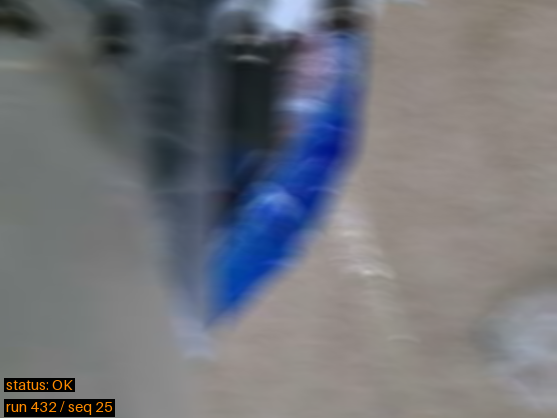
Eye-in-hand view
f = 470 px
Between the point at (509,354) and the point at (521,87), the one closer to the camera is the point at (521,87).
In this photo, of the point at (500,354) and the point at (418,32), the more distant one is the point at (500,354).
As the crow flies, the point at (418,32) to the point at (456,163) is 12.0 cm.
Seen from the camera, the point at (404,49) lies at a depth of 45.8 cm.
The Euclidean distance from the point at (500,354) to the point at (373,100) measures 27.9 cm.
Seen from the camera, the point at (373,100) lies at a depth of 48.7 cm.
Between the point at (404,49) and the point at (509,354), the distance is 29.8 cm.
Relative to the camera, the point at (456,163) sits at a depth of 50.5 cm.
